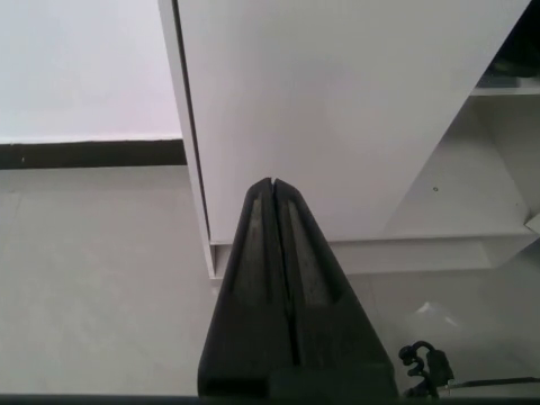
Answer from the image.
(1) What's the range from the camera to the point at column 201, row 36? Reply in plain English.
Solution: The distance from the camera to the point at column 201, row 36 is 9.2 inches.
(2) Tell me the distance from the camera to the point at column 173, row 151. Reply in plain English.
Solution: The estimated depth of the point at column 173, row 151 from the camera is 24.6 inches.
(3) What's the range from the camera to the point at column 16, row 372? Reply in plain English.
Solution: Along the camera's viewing axis, the point at column 16, row 372 is 17.7 inches out.
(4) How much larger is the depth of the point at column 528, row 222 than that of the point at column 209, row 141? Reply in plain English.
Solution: The point at column 528, row 222 sits deeper in the scene than the point at column 209, row 141, by 6.8 inches.
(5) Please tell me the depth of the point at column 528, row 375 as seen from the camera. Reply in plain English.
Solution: The distance between the lens and the point at column 528, row 375 is 20.3 inches.
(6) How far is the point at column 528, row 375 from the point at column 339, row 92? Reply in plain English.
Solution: The distance separating the point at column 528, row 375 and the point at column 339, row 92 is roughly 19.2 inches.
